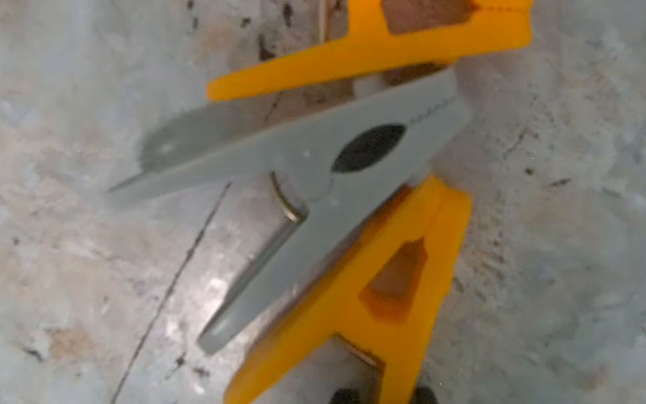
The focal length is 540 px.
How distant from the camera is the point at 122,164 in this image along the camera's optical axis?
9.4 centimetres

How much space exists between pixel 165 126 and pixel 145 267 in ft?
0.08

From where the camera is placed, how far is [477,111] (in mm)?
85

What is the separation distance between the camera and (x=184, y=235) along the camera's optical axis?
96 millimetres

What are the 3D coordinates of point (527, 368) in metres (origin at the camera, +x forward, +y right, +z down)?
(0.097, 0.036, 0.026)

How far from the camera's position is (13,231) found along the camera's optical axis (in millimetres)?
100

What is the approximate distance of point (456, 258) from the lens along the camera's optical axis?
9.2cm

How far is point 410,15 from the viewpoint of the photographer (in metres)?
0.08

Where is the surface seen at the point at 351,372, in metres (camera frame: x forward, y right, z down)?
(0.101, 0.006, 0.027)

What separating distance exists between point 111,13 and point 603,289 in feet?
0.30

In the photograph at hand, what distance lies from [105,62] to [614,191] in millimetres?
85

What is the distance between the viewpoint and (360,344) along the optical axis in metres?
0.09

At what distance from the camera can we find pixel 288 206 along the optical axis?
0.288ft

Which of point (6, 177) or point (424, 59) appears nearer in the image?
point (424, 59)

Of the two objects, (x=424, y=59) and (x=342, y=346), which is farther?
(x=342, y=346)

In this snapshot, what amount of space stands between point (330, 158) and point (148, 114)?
0.03 metres

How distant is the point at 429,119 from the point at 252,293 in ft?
0.13

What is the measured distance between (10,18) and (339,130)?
5.6 centimetres

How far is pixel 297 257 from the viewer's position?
3.48 inches

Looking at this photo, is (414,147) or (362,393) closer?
(414,147)

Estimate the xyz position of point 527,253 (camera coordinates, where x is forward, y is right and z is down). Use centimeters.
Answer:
(9.1, 3.4, 0.8)
